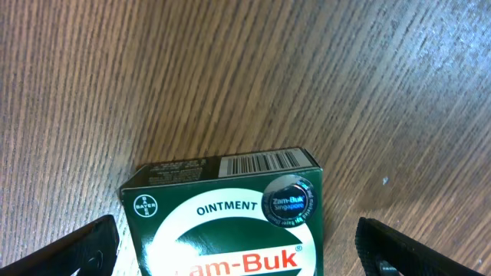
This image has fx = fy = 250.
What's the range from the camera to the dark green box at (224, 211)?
80 millimetres from the camera.
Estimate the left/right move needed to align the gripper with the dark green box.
Probably 6 millimetres left.
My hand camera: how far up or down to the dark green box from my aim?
Around 16 millimetres up, I think.
